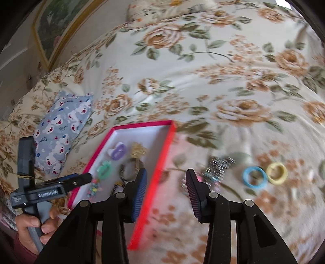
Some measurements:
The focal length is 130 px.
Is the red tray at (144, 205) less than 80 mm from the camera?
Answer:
no
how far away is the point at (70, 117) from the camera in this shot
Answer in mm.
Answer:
I'd say 556 mm.
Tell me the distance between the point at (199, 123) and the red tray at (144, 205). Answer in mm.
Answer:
Approximately 225 mm.
